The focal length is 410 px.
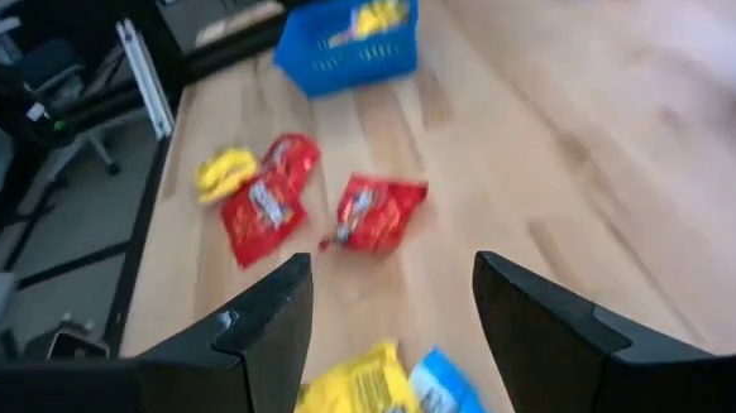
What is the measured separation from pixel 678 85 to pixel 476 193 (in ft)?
0.571

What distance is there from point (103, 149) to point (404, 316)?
251.6 cm

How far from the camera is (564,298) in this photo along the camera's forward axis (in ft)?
0.261

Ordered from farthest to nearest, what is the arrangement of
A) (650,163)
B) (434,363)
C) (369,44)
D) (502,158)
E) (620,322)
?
(369,44) > (502,158) > (650,163) > (434,363) > (620,322)

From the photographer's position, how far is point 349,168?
0.366 meters

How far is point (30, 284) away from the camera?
5.893ft

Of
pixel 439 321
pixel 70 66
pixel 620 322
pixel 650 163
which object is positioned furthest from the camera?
pixel 70 66

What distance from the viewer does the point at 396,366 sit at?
216 millimetres

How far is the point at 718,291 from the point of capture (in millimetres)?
214

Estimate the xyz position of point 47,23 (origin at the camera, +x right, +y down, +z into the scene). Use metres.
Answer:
(-1.608, -0.919, 2.030)

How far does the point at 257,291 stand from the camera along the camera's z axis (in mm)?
79

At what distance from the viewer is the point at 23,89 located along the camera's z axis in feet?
1.954

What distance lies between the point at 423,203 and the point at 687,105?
0.201 metres

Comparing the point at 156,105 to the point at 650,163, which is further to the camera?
the point at 156,105

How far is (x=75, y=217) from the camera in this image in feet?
6.642

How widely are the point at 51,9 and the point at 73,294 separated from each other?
1.452m

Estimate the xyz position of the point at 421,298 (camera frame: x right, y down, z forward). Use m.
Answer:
(0.035, 0.059, 0.266)

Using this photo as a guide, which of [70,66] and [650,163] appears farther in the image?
[70,66]

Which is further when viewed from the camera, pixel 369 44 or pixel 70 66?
pixel 70 66

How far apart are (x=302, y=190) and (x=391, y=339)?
0.166 m

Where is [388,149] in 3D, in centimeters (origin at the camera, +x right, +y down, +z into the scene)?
(1.8, -5.0, 36.5)

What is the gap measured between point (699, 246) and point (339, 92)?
34.3 cm

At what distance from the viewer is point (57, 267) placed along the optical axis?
5.954ft
